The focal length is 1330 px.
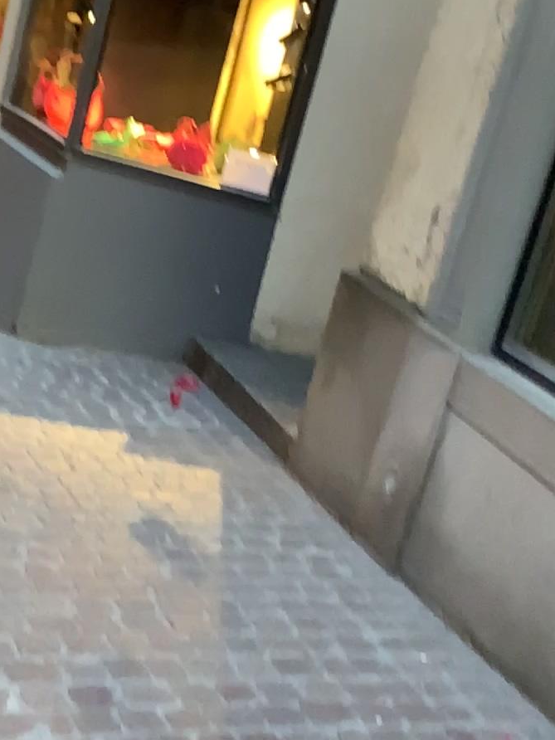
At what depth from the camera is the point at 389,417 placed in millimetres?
3830

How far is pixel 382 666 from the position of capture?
309 centimetres

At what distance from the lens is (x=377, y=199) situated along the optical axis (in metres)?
4.29

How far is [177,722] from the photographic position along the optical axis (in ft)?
8.55

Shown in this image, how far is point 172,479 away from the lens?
165 inches

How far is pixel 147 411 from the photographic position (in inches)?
197

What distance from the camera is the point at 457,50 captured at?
12.7 feet

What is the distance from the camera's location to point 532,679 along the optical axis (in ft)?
10.0

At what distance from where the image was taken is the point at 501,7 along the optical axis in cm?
365

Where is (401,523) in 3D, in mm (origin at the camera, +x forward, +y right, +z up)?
(3708, 347, -427)
